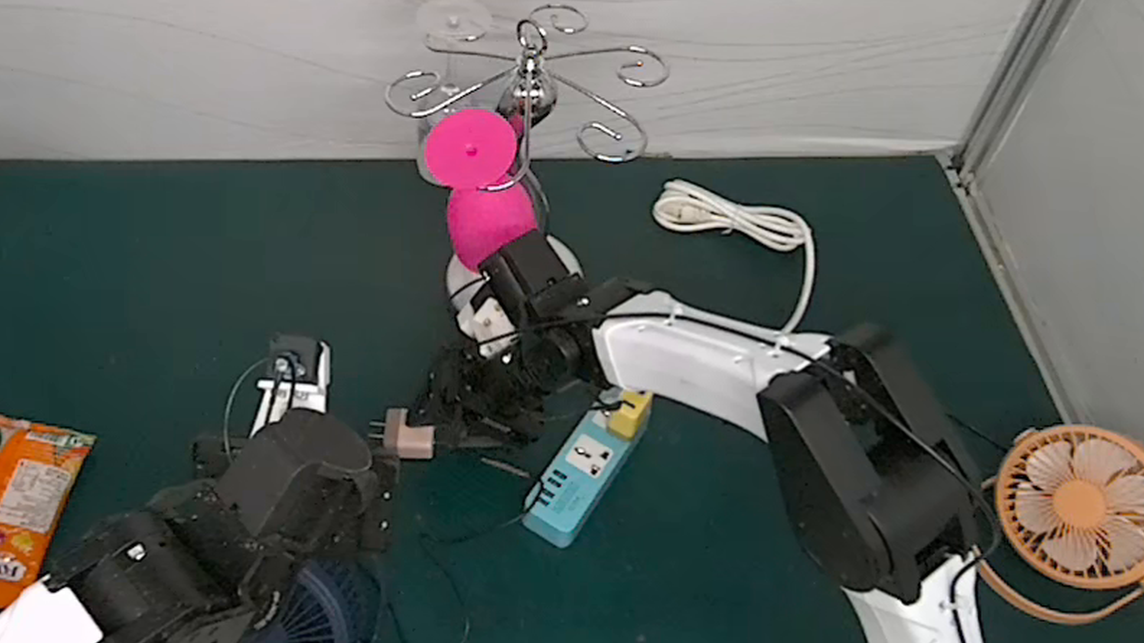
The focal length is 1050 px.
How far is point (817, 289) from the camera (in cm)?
105.9
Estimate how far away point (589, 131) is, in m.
0.85
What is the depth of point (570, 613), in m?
0.90
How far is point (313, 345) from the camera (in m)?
0.68
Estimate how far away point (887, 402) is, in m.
0.59
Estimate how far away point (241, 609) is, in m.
0.55
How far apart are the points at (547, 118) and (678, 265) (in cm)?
31.9
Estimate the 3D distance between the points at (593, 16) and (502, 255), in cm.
26.5
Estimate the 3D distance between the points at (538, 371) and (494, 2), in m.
0.35
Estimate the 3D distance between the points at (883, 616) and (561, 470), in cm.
37.3
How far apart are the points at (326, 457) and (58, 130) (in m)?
0.81
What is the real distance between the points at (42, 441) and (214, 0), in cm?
47.4
